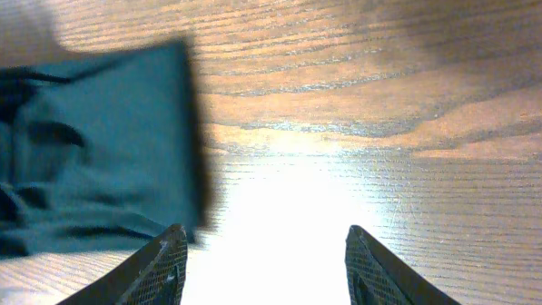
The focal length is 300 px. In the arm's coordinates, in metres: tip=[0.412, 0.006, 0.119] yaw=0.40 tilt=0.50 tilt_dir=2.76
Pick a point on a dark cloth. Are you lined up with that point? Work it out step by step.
Dark cloth: at (86, 155)
Where the gripper would land: (331, 173)
Offset right in the picture ≈ -0.246 m
Offset up in the picture ≈ 0.000 m
Picture right, in the arm's axes = (cos(yaw), sin(yaw)) = (cos(0.40), sin(0.40)) = (0.921, 0.389)
Picture up, in the arm's axes = (-sin(yaw), cos(yaw)) = (-0.389, 0.921)
Move = offset right * picture right + offset up * picture up = -0.246 * (0.921, 0.389) + 0.000 * (-0.389, 0.921) = (-0.227, -0.096) m
New position = tip + move = (0.412, 0.006) + (-0.227, -0.096) = (0.185, -0.090) m
Length of the move = sqrt((-0.227)^2 + (-0.096)^2) = 0.246 m
Lined up (within 0.02 m)? 0.246 >= 0.02, so no
